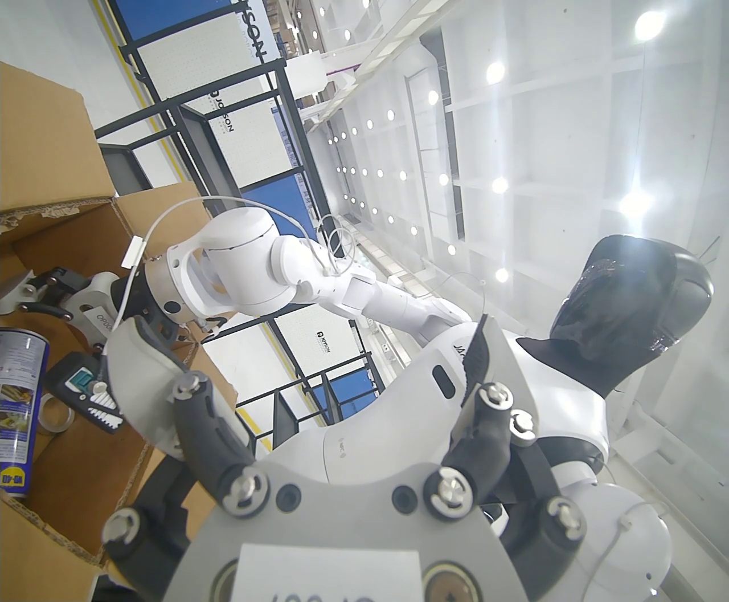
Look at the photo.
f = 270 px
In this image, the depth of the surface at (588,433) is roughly 349 millimetres.
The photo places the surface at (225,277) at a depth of 272 millimetres.
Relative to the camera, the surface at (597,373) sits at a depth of 415 millimetres.
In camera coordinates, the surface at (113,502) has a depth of 202 millimetres.
